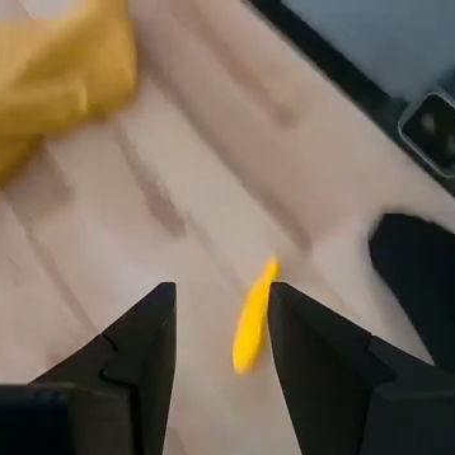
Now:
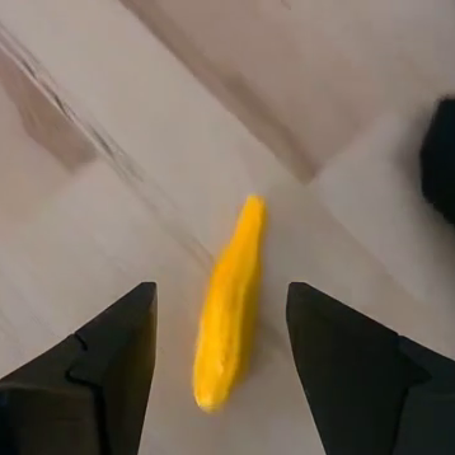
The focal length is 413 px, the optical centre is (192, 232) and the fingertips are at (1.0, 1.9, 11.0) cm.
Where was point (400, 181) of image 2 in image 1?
[360, 257]
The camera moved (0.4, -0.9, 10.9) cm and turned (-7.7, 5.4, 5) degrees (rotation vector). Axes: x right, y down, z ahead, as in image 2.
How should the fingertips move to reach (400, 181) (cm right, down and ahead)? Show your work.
Match in image 1: (360, 257)
Lens distortion: small
Corrected for the turn = (360, 257) rotated by (7.7, -5.4, -5) degrees = (316, 189)
Parallax in x = 316 - 400 = -84 px
Pixels from centre = 316 - 192 = 124 px
Depth = (focal length · move right - pixels from centre · move ahead) / parallax = (413 · 0.4 - 124 · 10.9) / (-84) = (165.2 - 1351.6) / (-84) = -1186.4 / (-84) = 14.1 cm
Right of the camera = (x - centre x) · depth / focal length = (400 - 192) · 14.1 / 413 = 7.1 cm
Down from the camera = (y - centre y) · depth / focal length = (181 - 232) · 14.1 / 413 = -1.7 cm
Offset = (right, down, depth) - fingertips = (7.1, -1.7, 14.1) - (1.0, 1.9, 11.0) = (6.1, -3.6, 3.1) cm
Is that point where the fingertips would close? no
